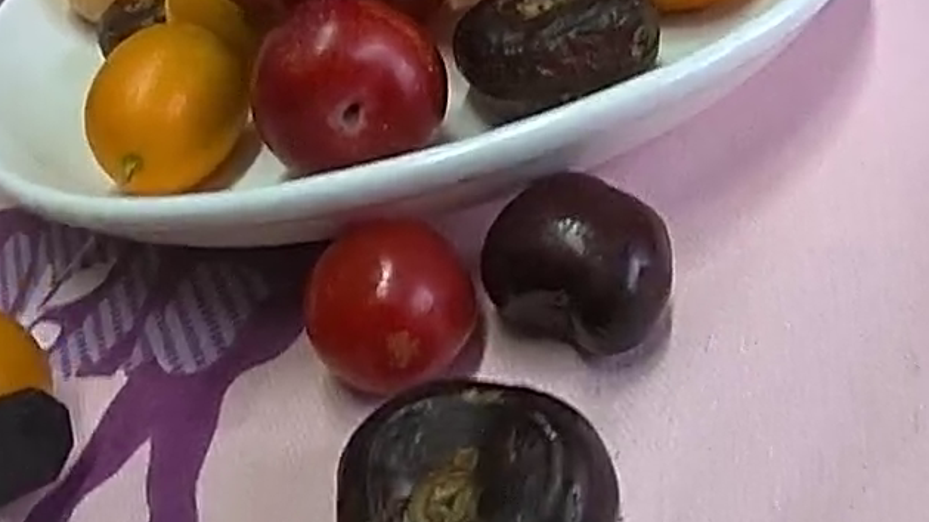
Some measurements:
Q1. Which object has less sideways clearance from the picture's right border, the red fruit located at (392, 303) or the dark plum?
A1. The dark plum.

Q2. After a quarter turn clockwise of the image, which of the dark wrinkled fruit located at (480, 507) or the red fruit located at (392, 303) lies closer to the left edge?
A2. The dark wrinkled fruit.

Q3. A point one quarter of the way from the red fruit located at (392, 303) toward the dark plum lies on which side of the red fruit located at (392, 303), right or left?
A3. Right.

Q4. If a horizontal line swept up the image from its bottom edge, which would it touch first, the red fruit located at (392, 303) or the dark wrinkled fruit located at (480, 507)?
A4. The dark wrinkled fruit.

